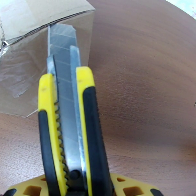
Q1. Between the point at (69,114) and the point at (179,131), which is nearer the lens?
A1. The point at (69,114).

Q2. the depth at the utility knife at (67,129)?
A2. 6.2 cm.

Q3. Tell me how far into the scene the point at (50,128) sits, measured from the camera.
A3. 5.8 cm.

Q4. Guess how far the point at (85,146) is from the lens.
A4. 5.8 cm.

Q5. what depth is the point at (107,113) at
A5. 22.9 cm.

Q6. The point at (187,79): less than 50 cm from camera? Reply YES or NO.
A6. YES.

Q7. Compute the depth of the point at (156,66) in camera coordinates.
A7. 26.5 cm.

